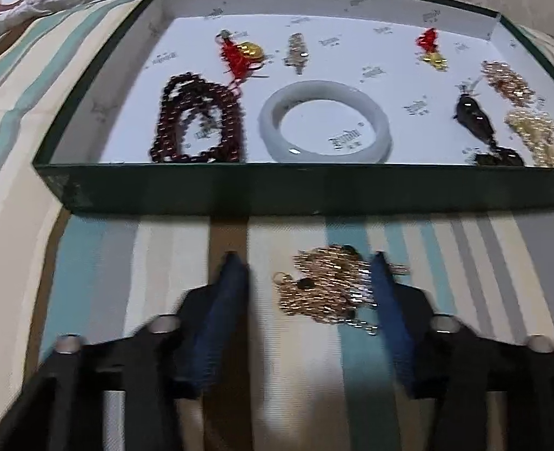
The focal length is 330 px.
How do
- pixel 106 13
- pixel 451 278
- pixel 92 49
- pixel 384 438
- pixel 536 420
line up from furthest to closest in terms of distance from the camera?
pixel 106 13, pixel 92 49, pixel 451 278, pixel 384 438, pixel 536 420

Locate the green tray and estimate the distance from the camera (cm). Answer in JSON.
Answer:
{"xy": [334, 186], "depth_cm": 12.3}

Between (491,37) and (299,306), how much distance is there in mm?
318

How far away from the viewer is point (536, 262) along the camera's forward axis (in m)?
0.129

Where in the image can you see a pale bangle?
(325, 122)

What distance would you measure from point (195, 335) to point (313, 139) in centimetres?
11.9

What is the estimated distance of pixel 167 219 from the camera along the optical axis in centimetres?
14.2

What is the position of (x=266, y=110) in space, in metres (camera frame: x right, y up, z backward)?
(-0.006, 0.061, -0.169)

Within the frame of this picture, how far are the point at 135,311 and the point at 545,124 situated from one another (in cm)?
24.7

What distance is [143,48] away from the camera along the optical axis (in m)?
0.210

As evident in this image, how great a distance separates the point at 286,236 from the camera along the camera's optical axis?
0.139 meters

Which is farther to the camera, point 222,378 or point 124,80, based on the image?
point 124,80

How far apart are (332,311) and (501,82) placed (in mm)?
223

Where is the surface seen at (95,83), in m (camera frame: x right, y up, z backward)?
(-0.106, 0.076, -0.157)

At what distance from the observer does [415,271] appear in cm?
13.0

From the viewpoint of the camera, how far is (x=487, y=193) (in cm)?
12.9

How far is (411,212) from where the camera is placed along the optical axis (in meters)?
0.143

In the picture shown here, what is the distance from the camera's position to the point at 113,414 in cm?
9.8

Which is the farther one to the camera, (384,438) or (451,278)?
(451,278)
